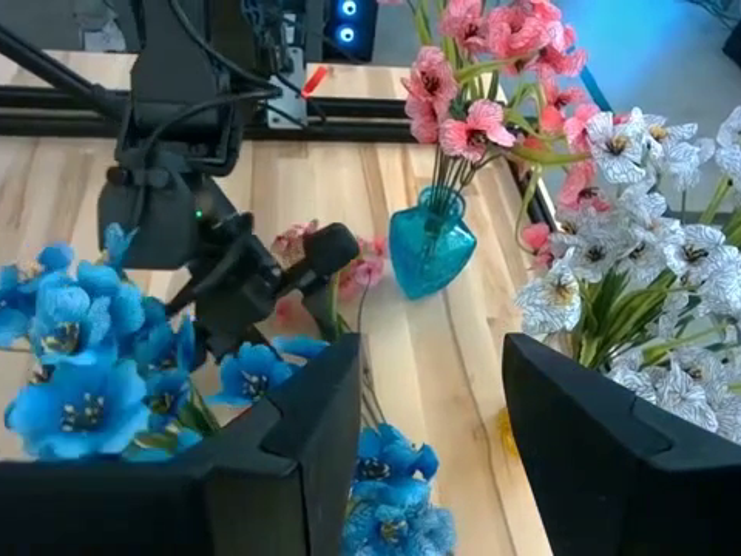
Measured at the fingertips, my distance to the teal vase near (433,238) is 378 millimetres.
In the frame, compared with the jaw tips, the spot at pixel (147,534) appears lower.
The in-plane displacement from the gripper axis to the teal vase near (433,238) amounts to 23 millimetres right and 83 millimetres down.
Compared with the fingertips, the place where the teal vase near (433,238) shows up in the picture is higher.
